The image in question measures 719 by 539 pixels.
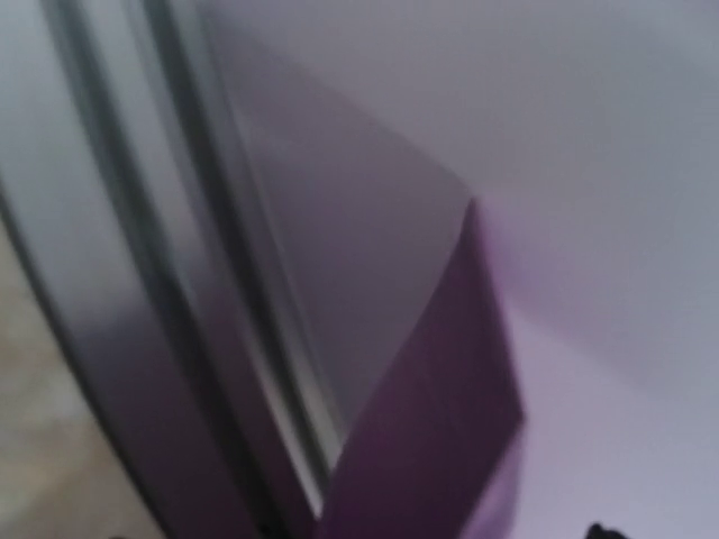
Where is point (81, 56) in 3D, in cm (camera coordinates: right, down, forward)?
(-5.4, -4.2, 10.3)

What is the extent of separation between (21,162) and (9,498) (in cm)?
6.0

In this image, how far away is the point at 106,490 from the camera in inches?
4.09

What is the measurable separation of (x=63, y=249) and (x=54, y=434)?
34 mm

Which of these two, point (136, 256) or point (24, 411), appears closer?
point (24, 411)

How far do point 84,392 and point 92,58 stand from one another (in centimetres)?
6.5

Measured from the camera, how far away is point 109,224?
0.11m

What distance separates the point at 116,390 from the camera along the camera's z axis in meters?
0.11

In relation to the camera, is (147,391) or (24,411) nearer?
(24,411)

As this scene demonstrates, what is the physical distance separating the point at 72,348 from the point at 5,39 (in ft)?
0.19

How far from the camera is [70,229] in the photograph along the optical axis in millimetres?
101

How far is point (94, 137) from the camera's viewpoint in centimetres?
10.6

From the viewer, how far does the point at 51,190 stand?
9.7 centimetres

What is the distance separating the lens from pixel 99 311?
0.11 m

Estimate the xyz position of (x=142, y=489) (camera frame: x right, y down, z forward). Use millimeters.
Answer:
(-45, 46, 113)

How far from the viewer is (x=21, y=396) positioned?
91 millimetres

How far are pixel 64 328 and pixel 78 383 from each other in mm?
11

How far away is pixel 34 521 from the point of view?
0.09m

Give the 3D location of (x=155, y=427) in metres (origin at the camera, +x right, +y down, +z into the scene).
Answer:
(-0.043, 0.034, 0.118)
